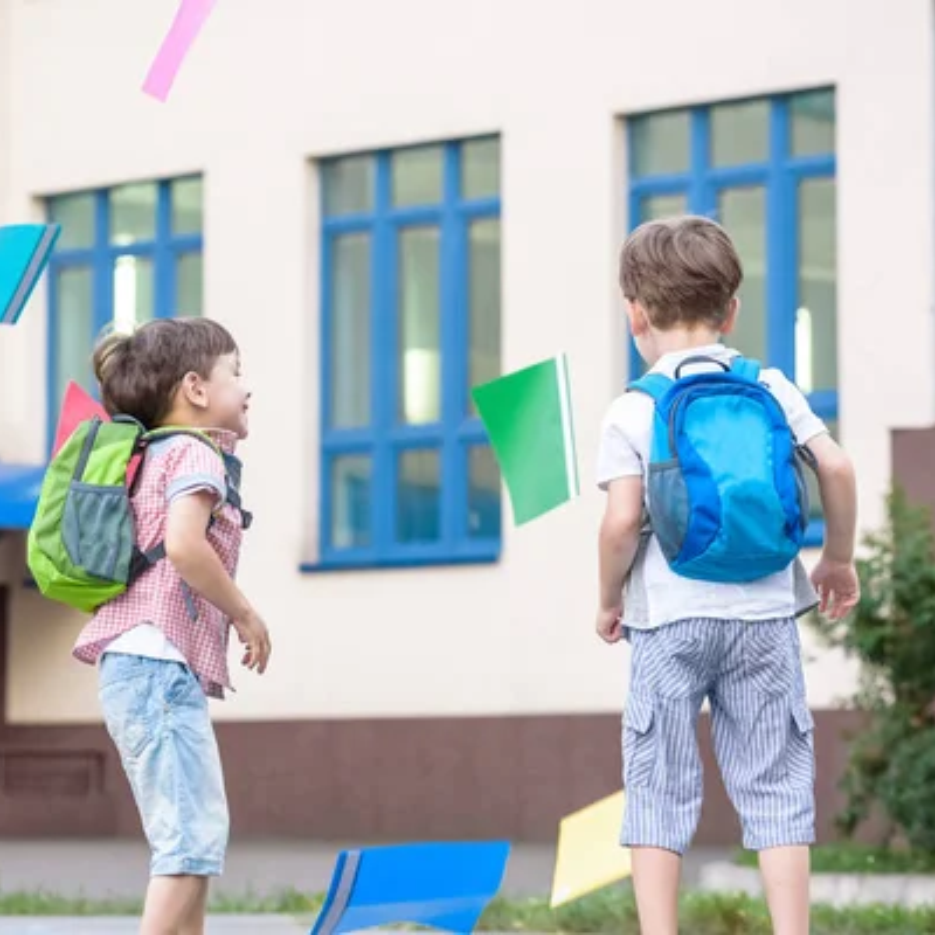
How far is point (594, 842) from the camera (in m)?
14.113
